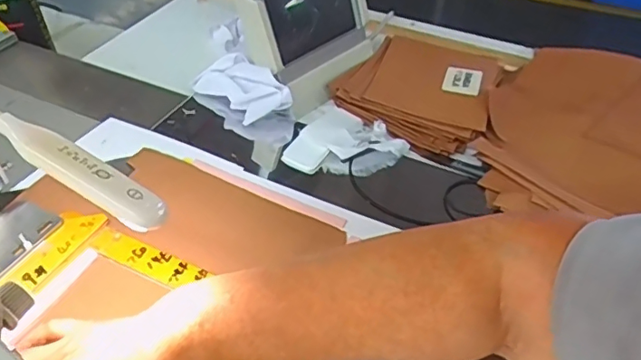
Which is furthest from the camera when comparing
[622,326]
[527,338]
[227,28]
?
[227,28]

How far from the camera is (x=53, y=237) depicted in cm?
43.3

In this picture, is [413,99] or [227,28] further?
[227,28]

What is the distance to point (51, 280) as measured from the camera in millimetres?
411

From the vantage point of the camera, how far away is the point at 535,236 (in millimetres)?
308

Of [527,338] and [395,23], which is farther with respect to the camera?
[395,23]

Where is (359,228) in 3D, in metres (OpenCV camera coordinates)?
(0.035, 0.043, 0.463)

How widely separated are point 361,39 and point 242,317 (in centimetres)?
44.0

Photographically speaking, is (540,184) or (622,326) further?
(540,184)

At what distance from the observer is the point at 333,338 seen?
0.318m

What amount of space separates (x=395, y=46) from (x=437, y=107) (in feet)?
0.363

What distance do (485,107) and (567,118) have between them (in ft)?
0.370

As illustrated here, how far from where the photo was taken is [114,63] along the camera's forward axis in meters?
0.885

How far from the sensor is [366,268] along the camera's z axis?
319 mm

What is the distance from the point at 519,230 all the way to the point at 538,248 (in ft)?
0.051

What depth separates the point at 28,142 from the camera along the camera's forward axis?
11.47 inches

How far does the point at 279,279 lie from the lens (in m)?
0.328

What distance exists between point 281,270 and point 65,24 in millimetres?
893

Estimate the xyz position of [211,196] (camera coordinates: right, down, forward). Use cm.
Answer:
(-10.2, 1.6, 49.0)

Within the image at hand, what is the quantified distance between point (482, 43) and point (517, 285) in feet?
1.606

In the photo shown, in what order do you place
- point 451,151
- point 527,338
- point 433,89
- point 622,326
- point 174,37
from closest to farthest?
1. point 622,326
2. point 527,338
3. point 451,151
4. point 433,89
5. point 174,37

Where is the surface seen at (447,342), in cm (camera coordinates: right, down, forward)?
(7.5, 9.6, 31.0)

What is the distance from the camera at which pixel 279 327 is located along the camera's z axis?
0.315 meters
